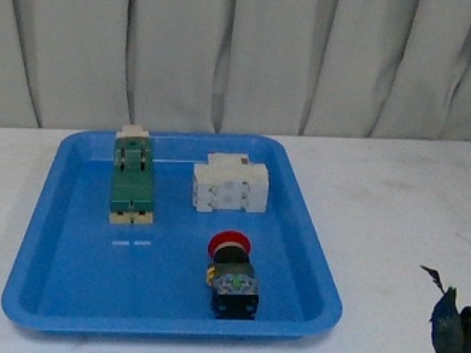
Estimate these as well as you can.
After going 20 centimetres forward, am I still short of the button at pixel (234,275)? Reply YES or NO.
YES
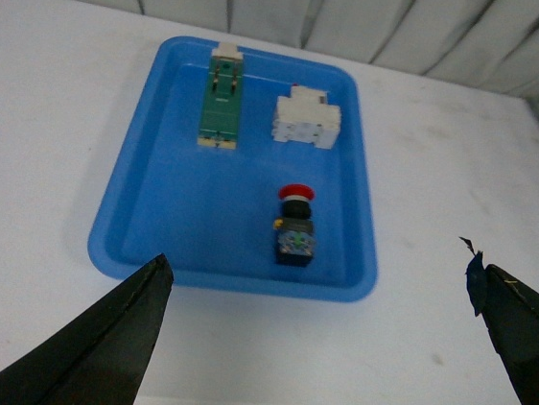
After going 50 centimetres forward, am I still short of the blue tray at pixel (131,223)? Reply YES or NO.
NO
